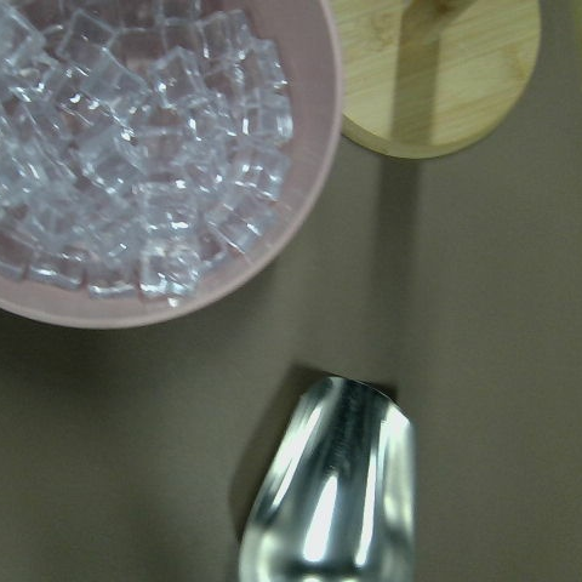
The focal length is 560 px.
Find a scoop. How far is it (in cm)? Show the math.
Location: (331, 515)
Opposite edges: (264, 479), (414, 479)
Apparent span = 414 − 264 = 150 px
Real span ≈ 9.2 cm
Distance from the camera = focal length × real span / apparent span = 560 × 9.2 / 150 = 34.3 cm
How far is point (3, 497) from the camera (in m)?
0.326
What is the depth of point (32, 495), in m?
0.328
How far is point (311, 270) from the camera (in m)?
0.339
